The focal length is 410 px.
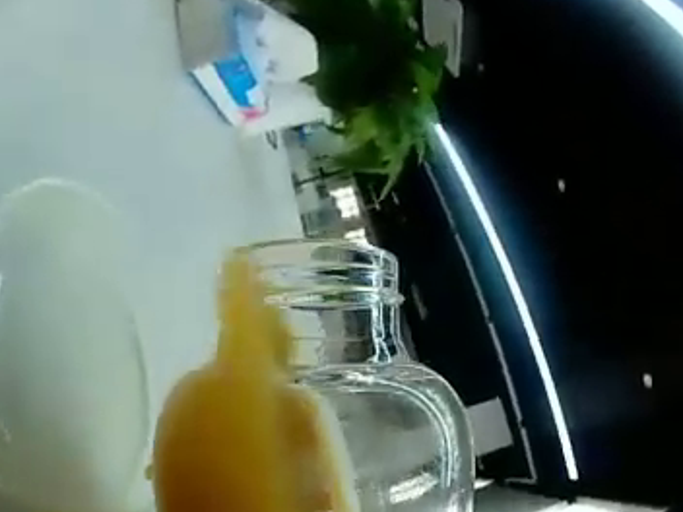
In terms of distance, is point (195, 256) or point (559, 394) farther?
point (559, 394)

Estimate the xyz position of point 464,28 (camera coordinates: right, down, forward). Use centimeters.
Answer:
(115.0, -222.3, 337.5)

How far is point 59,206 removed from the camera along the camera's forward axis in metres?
0.119

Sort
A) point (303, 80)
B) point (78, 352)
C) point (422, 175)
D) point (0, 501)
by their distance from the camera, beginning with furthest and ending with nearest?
point (422, 175) → point (303, 80) → point (78, 352) → point (0, 501)

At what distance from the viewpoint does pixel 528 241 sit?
372.8 centimetres

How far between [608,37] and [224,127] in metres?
2.720

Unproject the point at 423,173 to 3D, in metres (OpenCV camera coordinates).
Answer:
(1.062, -1.095, 5.234)

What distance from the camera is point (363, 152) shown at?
59.7 centimetres

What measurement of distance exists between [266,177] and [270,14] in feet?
1.110

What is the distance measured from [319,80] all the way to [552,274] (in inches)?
139.99

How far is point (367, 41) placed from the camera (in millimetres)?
479

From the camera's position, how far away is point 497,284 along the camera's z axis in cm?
436.1

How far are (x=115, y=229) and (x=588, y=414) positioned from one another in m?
4.074

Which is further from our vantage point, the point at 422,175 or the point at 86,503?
the point at 422,175

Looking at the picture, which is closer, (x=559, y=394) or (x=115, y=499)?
(x=115, y=499)

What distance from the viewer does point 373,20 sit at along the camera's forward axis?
17.94 inches

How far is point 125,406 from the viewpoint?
4.85 inches

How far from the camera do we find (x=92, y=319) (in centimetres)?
12.2

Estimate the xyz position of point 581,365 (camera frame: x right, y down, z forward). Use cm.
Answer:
(219.4, 89.8, 319.6)

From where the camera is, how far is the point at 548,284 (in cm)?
354.7

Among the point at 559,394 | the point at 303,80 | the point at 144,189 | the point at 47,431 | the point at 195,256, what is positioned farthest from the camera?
the point at 559,394

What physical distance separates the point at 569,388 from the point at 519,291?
1129mm
